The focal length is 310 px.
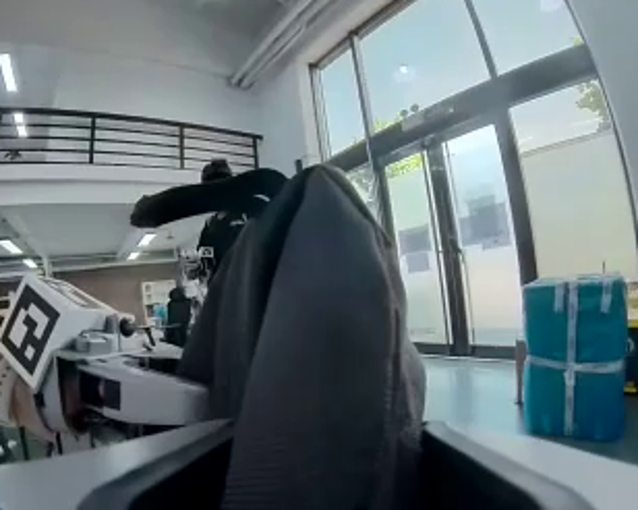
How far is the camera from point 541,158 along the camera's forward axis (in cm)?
219.4

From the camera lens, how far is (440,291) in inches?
118.27

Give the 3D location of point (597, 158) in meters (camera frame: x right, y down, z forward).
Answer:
(2.152, -0.767, 1.844)

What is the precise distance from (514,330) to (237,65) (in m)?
5.243

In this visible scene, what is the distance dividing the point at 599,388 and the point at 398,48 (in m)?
3.665

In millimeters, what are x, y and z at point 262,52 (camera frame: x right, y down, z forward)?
(-848, -2881, 4006)

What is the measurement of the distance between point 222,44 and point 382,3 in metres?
2.591

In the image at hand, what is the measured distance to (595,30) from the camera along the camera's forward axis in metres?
1.548

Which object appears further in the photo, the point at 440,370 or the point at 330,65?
the point at 330,65

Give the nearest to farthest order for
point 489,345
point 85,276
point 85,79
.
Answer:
1. point 489,345
2. point 85,79
3. point 85,276

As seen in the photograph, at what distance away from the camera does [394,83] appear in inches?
126.47

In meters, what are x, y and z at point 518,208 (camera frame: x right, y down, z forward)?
(1.716, -0.410, 2.367)

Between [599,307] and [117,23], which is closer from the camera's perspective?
[599,307]

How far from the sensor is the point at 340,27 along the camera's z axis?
11.269 feet

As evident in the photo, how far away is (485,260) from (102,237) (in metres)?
5.771

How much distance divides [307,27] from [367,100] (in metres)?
1.389

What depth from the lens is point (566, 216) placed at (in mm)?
2085

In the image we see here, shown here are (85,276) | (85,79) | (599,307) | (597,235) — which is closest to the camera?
(599,307)

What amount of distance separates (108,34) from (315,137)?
323.2 cm

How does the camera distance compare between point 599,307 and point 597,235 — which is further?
point 597,235

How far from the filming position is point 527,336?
1.467m

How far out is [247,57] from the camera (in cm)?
456.7

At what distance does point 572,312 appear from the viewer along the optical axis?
123.8cm
